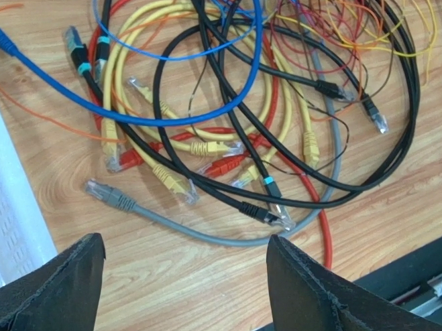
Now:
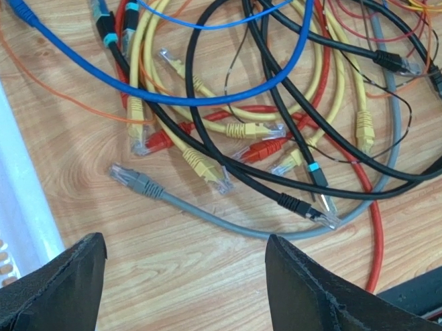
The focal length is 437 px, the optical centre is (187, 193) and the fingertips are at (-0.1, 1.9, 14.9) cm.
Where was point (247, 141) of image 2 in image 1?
[209, 158]
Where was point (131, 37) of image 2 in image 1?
[103, 66]
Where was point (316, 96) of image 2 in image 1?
[267, 119]
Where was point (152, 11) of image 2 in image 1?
[122, 44]
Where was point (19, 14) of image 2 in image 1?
[0, 44]
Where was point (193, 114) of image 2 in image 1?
[161, 134]
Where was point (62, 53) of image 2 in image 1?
[41, 80]
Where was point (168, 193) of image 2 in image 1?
[139, 206]
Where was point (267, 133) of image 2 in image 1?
[227, 150]
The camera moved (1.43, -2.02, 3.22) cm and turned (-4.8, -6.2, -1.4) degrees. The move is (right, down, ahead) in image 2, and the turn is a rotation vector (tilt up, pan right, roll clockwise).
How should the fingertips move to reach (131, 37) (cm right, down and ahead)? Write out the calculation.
In image 1: (103, 66)
Lens distortion: small
Corrected for the turn = (103, 66) rotated by (4.8, 6.2, 1.4) degrees = (153, 26)
Parallax in x = 153 - 131 = 22 px
Pixels from centre = 153 - 187 = -34 px
Depth = (focal length * move right - pixels from centre * move ahead) / parallax = (437 * 1.43 - (-34) * 3.22) / 22 = (624.91 - (-109.48)) / 22 = 734.39 / 22 = 33.4 cm
Right of the camera = (x - centre x) * depth / focal length = (131 - 187) * 33.4 / 437 = -4.3 cm
Down from the camera = (y - centre y) * depth / focal length = (37 - 193) * 33.4 / 437 = -11.9 cm
Offset = (right, down, depth) - fingertips = (-4.3, -11.9, 33.4) - (-0.1, 1.9, 14.9) = (-4.2, -13.8, 18.5) cm
If I closed now, would that point be between the fingertips? no
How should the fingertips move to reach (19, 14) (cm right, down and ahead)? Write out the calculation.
In image 1: (0, 44)
Lens distortion: small
Corrected for the turn = (0, 44) rotated by (4.8, 6.2, 1.4) degrees = (53, 5)
Parallax in x = 53 - 19 = 34 px
Pixels from centre = 53 - 187 = -134 px
Depth = (focal length * move right - pixels from centre * move ahead) / parallax = (437 * 1.43 - (-134) * 3.22) / 34 = (624.91 - (-431.48)) / 34 = 1056.39 / 34 = 31.1 cm
Right of the camera ~ -12.1 cm
Down from the camera ~ -12.9 cm
Offset = (right, down, depth) - fingertips = (-12.1, -12.9, 31.1) - (-0.1, 1.9, 14.9) = (-12.0, -14.8, 16.2) cm
If I closed now, would that point be between the fingertips? no
